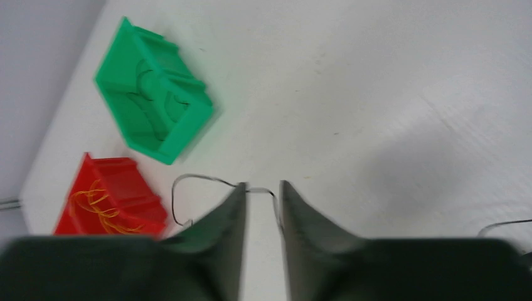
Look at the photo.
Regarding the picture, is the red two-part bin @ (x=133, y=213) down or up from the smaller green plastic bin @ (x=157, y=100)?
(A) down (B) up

A

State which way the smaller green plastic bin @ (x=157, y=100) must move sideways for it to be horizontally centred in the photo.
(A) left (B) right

B

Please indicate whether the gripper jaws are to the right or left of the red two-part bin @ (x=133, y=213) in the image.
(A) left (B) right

B

